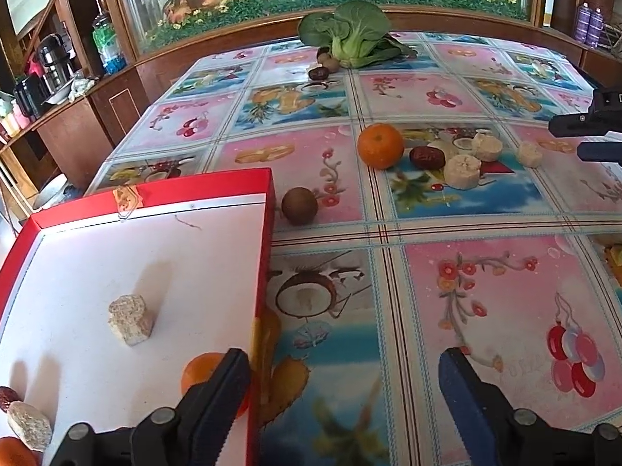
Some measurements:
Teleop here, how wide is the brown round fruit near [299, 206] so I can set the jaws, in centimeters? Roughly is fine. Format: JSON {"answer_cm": 2}
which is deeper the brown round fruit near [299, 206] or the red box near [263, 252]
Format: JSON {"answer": "brown round fruit"}
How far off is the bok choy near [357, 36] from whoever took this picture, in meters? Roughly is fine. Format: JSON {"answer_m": 0.33}
